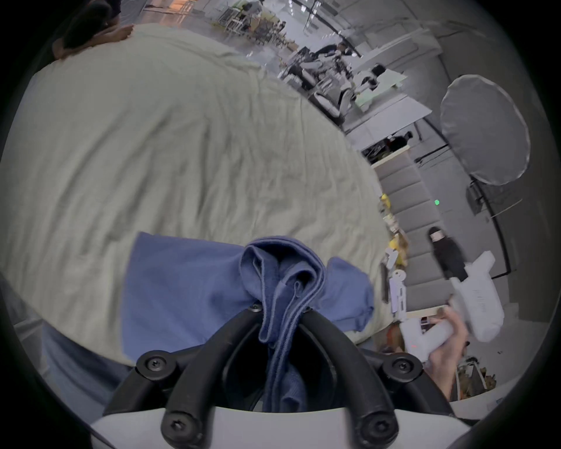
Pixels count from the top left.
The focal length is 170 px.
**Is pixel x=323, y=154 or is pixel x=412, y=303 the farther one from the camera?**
pixel x=412, y=303

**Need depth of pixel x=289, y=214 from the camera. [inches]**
12.1

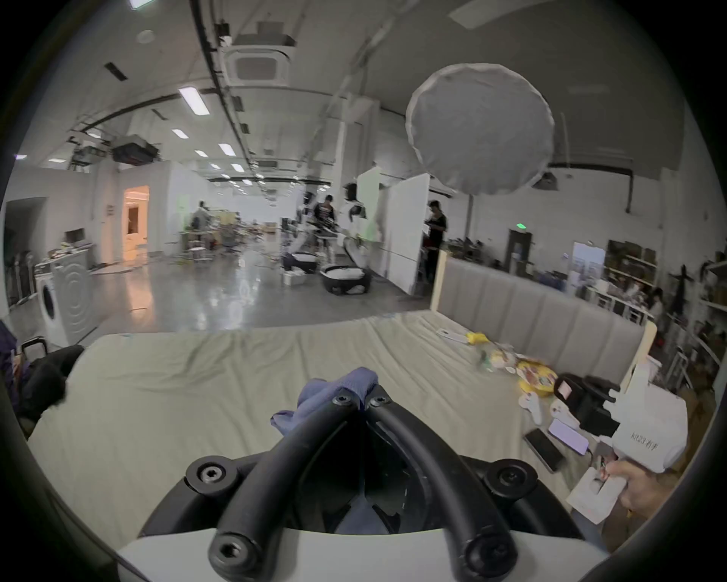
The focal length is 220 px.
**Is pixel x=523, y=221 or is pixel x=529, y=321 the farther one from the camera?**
pixel x=523, y=221

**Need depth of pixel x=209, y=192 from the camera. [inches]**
214.0

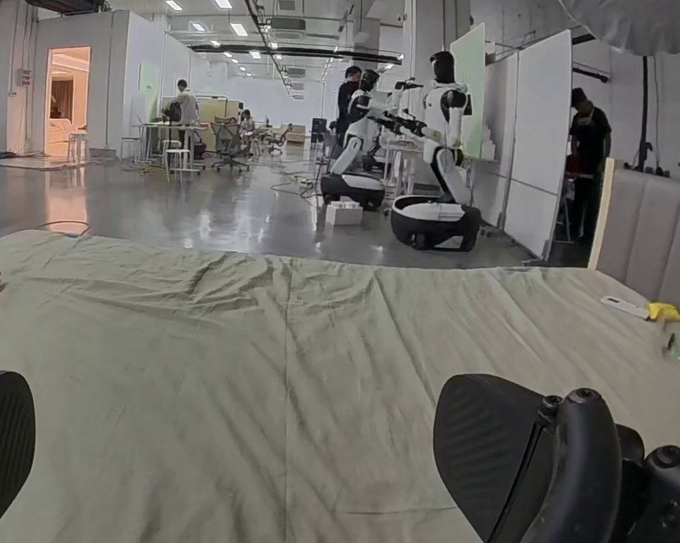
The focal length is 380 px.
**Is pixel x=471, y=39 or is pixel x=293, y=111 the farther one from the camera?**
pixel x=293, y=111

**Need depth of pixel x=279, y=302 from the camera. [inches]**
31.8

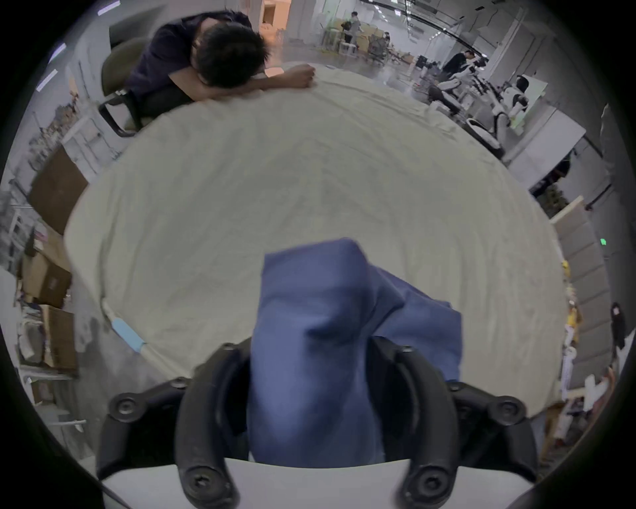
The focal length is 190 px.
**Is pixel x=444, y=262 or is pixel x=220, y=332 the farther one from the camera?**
pixel x=444, y=262

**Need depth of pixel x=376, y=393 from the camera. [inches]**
3.3

